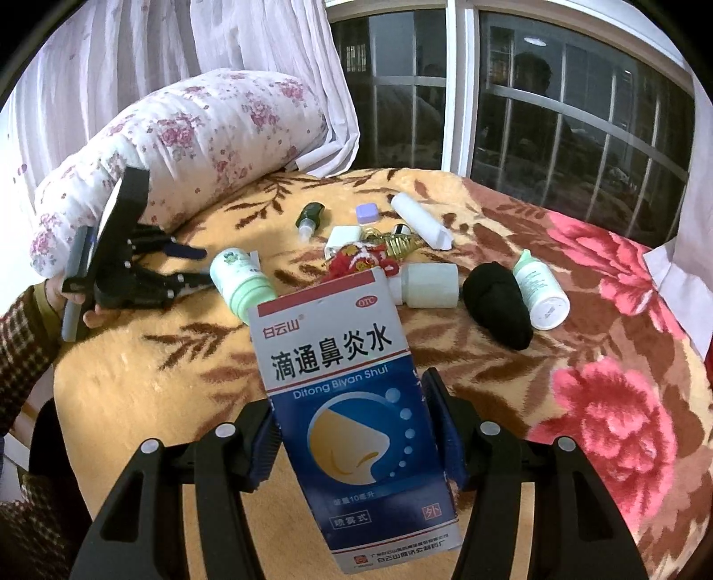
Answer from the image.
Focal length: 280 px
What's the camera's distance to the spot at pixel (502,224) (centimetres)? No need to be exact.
36 centimetres.
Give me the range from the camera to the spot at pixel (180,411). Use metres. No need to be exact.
0.18 metres.
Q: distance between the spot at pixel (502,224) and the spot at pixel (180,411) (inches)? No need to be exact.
18 inches.
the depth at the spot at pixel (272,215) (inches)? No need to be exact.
16 inches.
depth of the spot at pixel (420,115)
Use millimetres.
512 millimetres.
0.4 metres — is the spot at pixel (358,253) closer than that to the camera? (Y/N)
Y.
